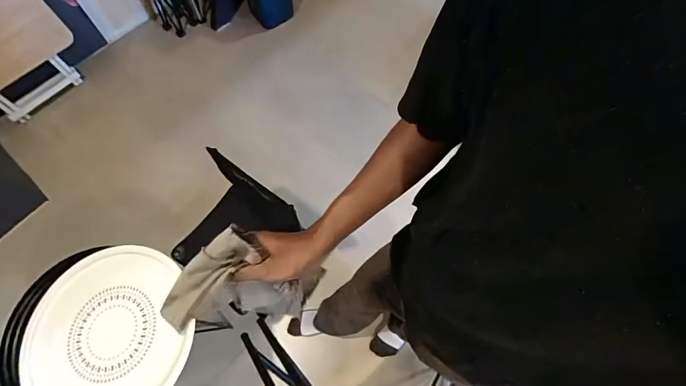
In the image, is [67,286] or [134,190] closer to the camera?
[67,286]

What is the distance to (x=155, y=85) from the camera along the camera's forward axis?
1801 mm

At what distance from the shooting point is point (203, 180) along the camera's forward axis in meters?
2.104

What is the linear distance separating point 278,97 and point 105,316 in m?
1.414

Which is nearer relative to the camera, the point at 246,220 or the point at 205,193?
the point at 246,220

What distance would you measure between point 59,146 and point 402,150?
1880mm

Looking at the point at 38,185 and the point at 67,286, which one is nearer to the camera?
the point at 67,286

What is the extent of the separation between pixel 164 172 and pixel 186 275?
1.768 metres

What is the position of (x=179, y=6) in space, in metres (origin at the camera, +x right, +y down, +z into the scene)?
(-0.849, -0.970, 1.889)

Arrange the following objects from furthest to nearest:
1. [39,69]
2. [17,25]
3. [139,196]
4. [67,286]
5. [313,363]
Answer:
[139,196], [39,69], [17,25], [313,363], [67,286]

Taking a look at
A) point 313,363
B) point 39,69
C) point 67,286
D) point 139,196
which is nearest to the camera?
point 67,286

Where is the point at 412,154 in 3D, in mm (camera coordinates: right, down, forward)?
(93, -51, 484)

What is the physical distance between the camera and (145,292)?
0.977 meters

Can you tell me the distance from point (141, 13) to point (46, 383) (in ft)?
5.456

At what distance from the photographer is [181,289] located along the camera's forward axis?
44.0 centimetres

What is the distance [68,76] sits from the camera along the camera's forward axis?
176.6cm

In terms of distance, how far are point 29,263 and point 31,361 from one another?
40.02 inches

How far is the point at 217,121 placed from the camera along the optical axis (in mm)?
1995

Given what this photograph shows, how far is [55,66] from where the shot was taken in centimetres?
170.4

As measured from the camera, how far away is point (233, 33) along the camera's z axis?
2.119 meters

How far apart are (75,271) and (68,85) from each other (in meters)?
1.265

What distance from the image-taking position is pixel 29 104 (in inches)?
67.61

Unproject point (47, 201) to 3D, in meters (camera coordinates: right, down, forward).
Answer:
(-1.407, 0.040, 1.728)
